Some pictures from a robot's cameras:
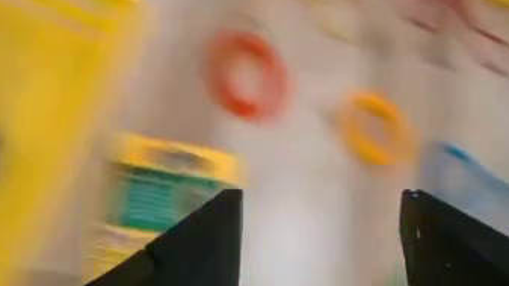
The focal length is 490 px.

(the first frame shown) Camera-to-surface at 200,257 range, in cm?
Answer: 7 cm
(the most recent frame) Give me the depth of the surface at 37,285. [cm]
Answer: 26 cm
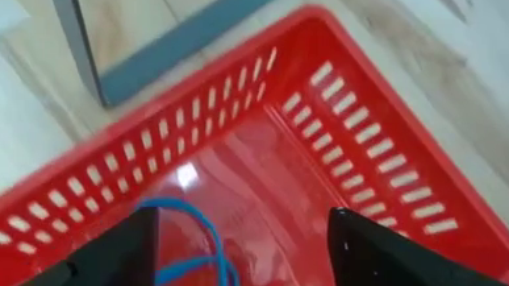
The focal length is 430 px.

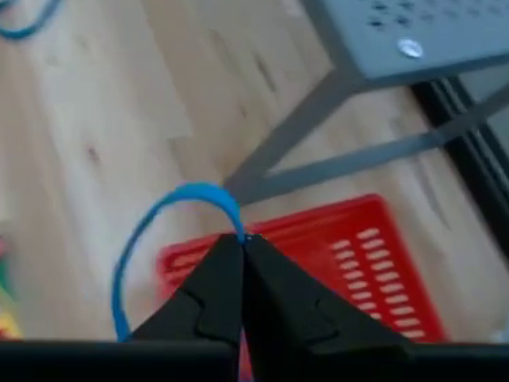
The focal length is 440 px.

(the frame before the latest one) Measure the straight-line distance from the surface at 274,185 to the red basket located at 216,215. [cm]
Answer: 3 cm
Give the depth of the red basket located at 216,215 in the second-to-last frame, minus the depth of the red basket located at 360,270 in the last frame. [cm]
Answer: -12 cm
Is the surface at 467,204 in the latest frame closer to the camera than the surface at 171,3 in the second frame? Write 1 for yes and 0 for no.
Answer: 0
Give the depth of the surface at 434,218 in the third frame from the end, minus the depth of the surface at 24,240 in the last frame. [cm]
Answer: -15 cm
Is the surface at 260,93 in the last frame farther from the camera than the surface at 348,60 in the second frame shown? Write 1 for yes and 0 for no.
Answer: 1
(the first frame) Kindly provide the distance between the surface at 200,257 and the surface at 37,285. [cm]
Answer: 22 cm
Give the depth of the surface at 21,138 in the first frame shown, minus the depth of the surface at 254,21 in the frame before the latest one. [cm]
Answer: 6 cm
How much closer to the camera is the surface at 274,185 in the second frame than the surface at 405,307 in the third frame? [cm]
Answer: 9 cm
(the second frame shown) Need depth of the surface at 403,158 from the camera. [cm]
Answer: 16 cm
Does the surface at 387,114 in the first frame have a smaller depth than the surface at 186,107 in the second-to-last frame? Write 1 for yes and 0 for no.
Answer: 0
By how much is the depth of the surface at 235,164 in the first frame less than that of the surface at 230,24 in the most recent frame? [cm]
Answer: 8 cm
